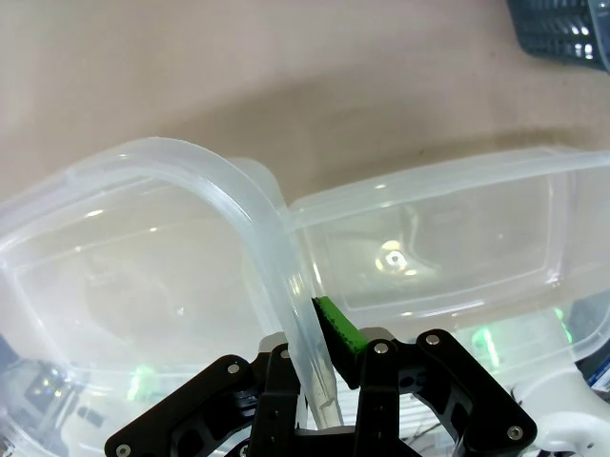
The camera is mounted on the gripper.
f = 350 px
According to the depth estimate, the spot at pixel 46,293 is 40 centimeters from the camera.
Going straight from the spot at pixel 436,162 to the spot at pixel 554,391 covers 35 centimeters.
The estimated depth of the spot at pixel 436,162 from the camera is 28 centimeters.
